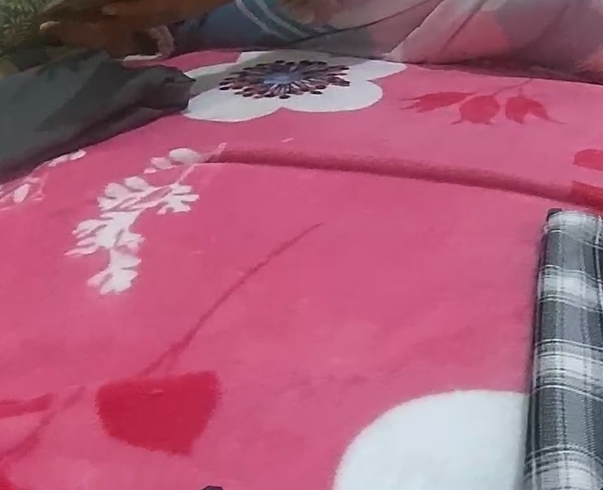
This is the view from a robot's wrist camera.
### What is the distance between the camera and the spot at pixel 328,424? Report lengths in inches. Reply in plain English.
Approximately 7.9 inches.

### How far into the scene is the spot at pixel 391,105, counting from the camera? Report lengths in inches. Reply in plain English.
20.1 inches from the camera.

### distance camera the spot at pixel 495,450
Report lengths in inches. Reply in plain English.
The camera is 7.3 inches from the spot at pixel 495,450.

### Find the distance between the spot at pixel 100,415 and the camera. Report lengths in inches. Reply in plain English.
It's 7.9 inches away.

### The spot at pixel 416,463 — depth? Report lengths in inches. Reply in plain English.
7.2 inches or so.

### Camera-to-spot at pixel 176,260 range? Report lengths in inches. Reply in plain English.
12.0 inches.

